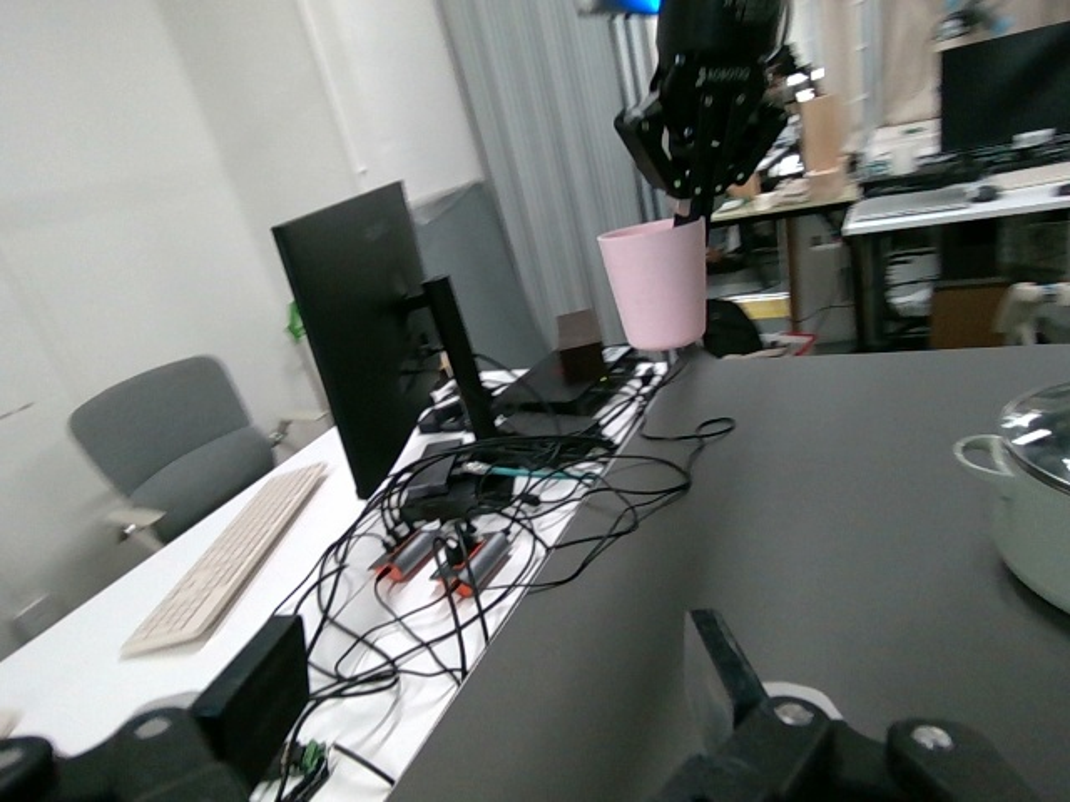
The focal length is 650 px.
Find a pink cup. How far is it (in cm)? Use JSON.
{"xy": [656, 259], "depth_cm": 48.0}
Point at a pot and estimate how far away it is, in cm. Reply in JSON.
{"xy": [1027, 472], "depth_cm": 54.0}
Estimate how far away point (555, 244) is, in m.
2.510
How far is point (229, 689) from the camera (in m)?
0.116
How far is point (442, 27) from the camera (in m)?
2.342
